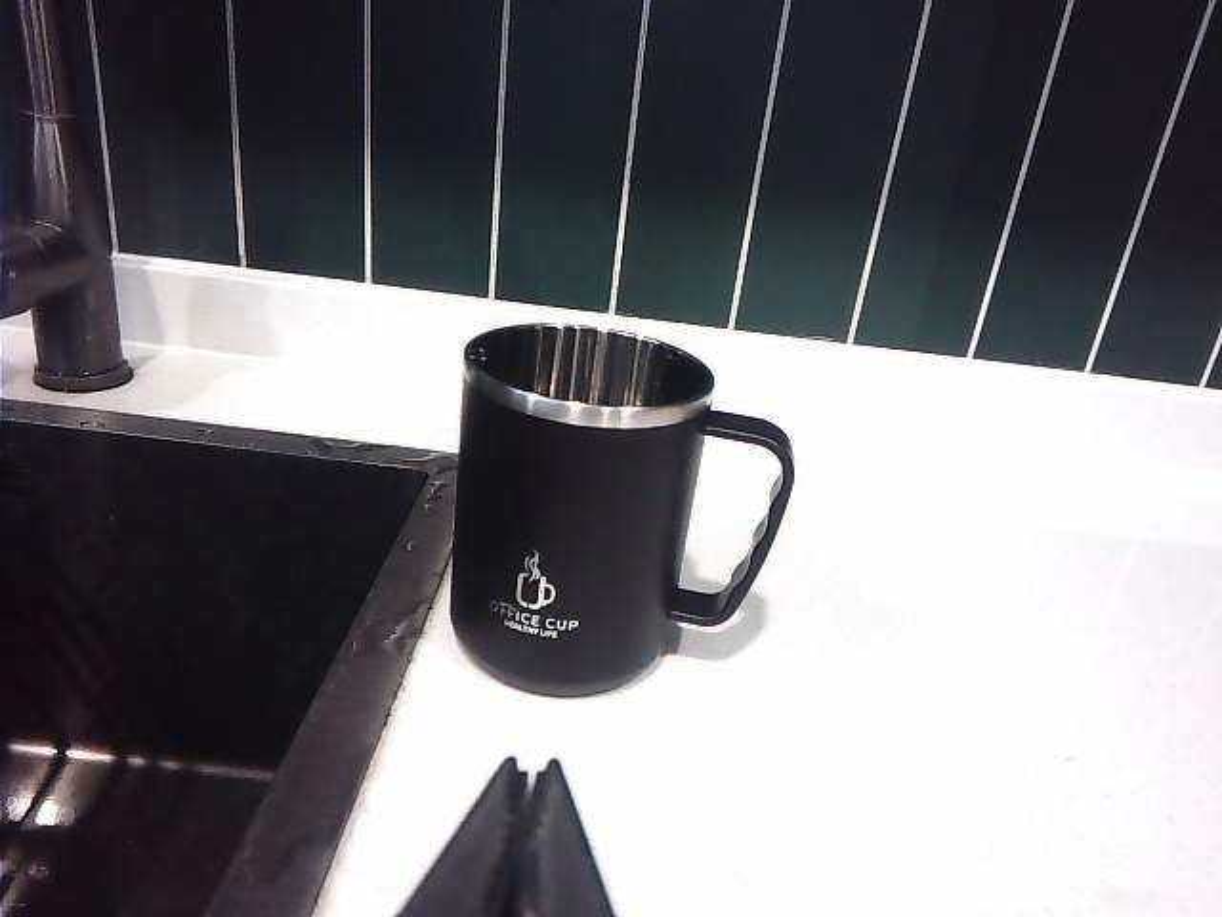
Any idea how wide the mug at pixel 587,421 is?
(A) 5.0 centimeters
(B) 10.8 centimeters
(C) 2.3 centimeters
B
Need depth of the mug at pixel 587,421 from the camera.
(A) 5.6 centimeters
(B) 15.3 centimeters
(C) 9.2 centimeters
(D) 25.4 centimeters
D
